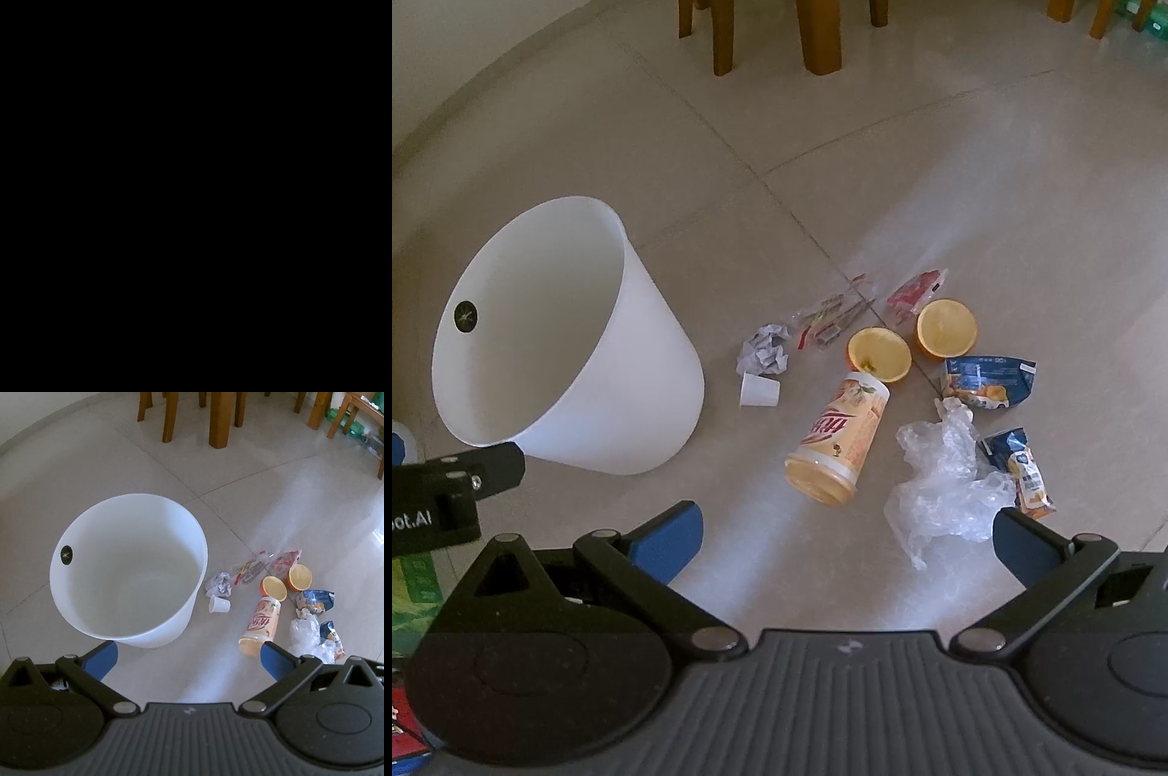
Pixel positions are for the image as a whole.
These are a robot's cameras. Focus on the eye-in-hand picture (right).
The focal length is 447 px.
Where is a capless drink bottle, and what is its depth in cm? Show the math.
Pixel: (841, 440)
Edge pixels: (817, 419), (866, 455)
Size in the image = √((866 − 817)² + (455 − 419)²) = 61 px
Real size ≈ 6.6 cm
Depth = focal length × real size ÷ size in the image = 447 × 6.6 ÷ 61 = 48.4 cm
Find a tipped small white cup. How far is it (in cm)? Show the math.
Pixel: (759, 389)
Edge pixels: (740, 389), (779, 392)
Size in the image = √((779 − 740)² + (392 − 389)²) = 39 px
Real size ≈ 4.9 cm
Depth = focal length × real size ÷ size in the image = 447 × 4.9 ÷ 39 = 56.2 cm
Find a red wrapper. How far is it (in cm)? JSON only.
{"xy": [913, 295], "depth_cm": 52.5}
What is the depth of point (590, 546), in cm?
7.9
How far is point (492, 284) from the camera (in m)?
0.34
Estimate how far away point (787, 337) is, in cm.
58.1
